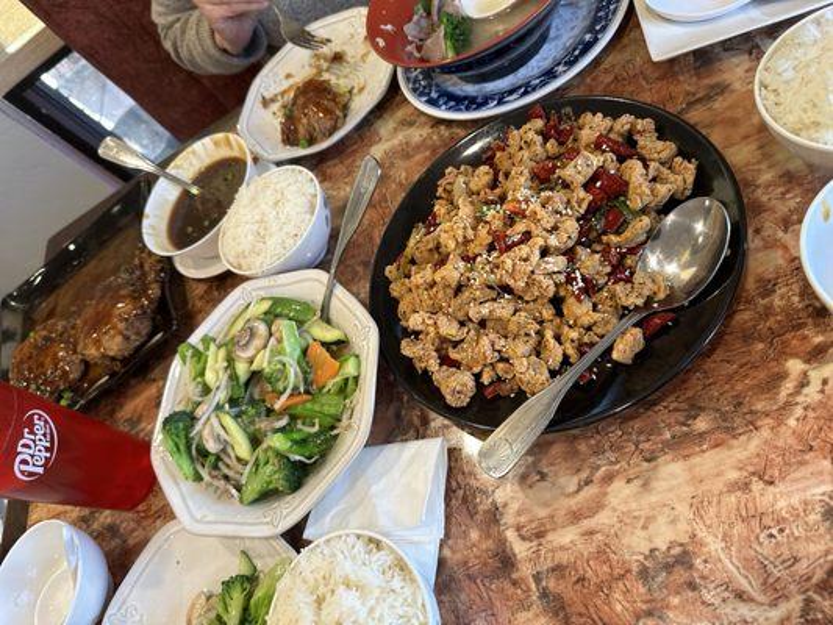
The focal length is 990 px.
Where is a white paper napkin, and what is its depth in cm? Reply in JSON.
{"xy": [391, 499], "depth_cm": 80.9}
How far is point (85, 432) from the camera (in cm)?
92.9
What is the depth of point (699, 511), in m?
0.697
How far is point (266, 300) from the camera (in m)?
0.942
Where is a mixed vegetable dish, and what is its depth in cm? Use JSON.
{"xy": [261, 400], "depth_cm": 90.1}
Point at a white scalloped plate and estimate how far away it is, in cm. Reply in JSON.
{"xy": [325, 472], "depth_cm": 82.1}
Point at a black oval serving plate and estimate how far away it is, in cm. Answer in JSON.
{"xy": [608, 374], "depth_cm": 75.7}
